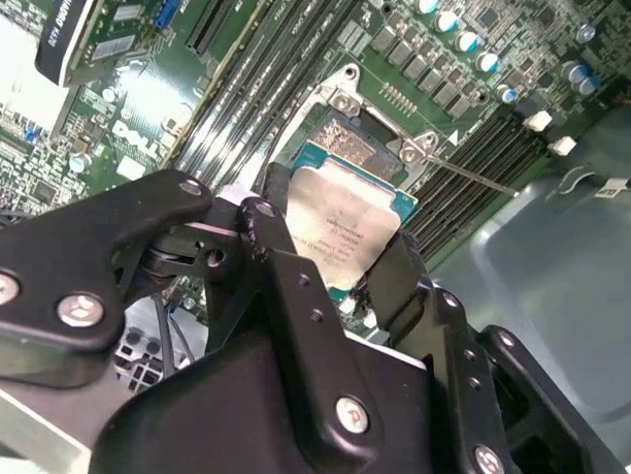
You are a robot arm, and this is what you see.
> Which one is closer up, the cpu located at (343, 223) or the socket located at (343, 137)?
The cpu is closer.
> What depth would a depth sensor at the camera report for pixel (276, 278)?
0.083 meters.
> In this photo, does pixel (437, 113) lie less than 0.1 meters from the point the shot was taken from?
No.
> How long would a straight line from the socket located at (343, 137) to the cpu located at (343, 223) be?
Straight line: 0.090 meters.
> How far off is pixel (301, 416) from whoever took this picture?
Estimated at 0.061 meters.
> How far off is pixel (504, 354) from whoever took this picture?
0.106 meters.
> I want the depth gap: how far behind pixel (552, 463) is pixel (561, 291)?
About 0.098 meters further away.
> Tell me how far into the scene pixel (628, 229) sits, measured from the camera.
Somewhere near 0.176 meters.
